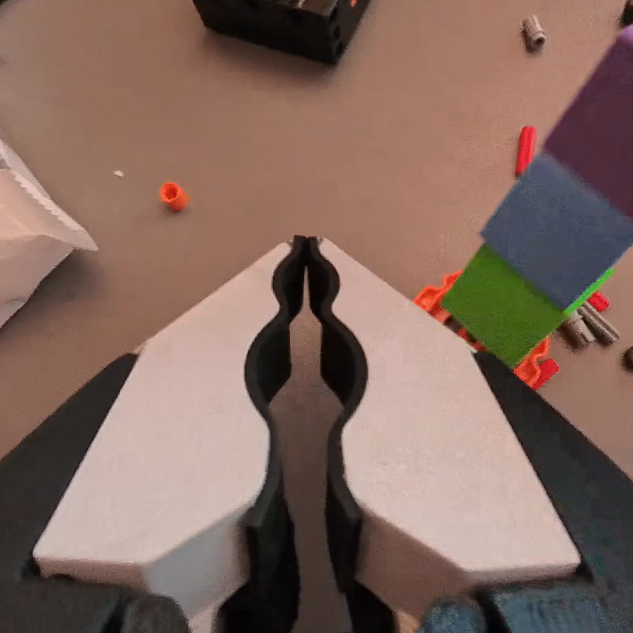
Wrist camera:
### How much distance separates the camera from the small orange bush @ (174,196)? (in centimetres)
20.0 centimetres

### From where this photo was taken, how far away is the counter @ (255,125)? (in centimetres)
20.5 centimetres

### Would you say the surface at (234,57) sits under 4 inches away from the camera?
nope

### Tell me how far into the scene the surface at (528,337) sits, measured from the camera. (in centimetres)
12.1 centimetres

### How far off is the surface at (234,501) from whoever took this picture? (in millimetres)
71 millimetres

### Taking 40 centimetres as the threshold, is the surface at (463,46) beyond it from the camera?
nope

